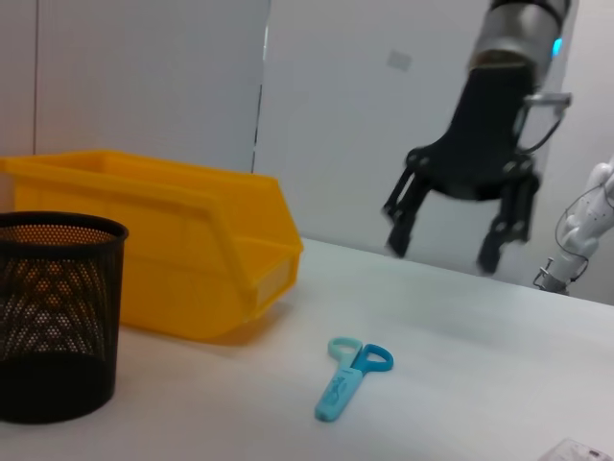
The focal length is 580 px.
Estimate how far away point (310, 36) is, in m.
0.82
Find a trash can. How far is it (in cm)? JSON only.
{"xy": [60, 258], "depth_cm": 31.1}
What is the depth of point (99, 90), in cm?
56.5
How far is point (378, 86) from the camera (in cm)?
80.0
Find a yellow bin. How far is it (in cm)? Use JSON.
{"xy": [214, 247], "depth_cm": 42.8}
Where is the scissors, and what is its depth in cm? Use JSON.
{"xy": [355, 364], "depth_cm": 44.3}
